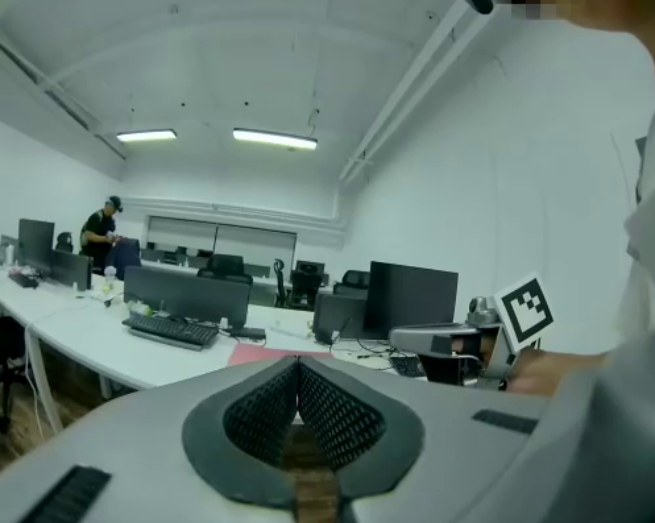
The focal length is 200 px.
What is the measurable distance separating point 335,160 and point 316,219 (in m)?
1.241

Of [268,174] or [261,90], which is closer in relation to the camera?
[261,90]

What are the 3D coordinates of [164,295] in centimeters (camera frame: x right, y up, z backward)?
(-91.2, -20.1, -88.6)

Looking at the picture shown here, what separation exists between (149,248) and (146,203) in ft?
3.765

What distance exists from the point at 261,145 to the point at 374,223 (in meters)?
2.536

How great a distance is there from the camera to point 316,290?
3.291 meters

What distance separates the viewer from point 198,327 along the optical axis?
0.776 m

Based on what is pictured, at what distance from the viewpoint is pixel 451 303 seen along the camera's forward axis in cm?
113.8

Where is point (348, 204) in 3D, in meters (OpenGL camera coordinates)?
(0.445, 1.158, -4.011)

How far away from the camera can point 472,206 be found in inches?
52.27

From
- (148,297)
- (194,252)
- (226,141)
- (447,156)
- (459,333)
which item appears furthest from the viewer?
(194,252)

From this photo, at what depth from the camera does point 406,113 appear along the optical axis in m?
1.769

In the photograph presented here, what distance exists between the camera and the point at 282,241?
4.152 m

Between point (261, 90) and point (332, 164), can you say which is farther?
point (332, 164)

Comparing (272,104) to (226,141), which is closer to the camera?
(272,104)

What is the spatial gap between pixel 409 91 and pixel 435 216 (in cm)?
145.6

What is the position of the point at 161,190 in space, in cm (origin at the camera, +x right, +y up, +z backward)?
(-348.0, 154.5, -320.3)

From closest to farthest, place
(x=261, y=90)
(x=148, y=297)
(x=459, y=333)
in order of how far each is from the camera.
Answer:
(x=459, y=333) → (x=148, y=297) → (x=261, y=90)

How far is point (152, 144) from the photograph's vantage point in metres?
2.873

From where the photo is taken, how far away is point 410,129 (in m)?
2.175

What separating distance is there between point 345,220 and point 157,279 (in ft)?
11.683

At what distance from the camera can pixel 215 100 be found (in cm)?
220.9

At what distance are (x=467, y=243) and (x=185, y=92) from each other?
393.5 centimetres
